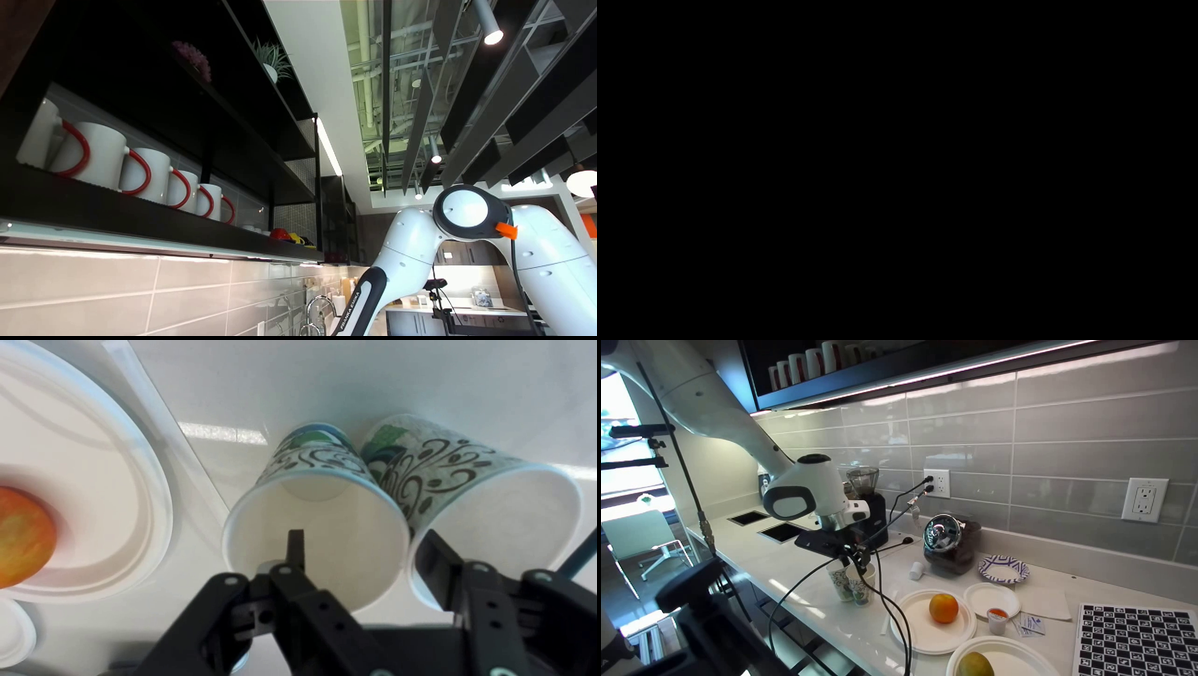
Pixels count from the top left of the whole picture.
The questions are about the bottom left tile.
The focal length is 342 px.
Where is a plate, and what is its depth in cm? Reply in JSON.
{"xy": [160, 519], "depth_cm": 26.5}
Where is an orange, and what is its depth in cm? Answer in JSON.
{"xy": [23, 537], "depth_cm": 24.0}
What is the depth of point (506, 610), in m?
0.093
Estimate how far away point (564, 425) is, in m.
0.248
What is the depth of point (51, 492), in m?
0.263
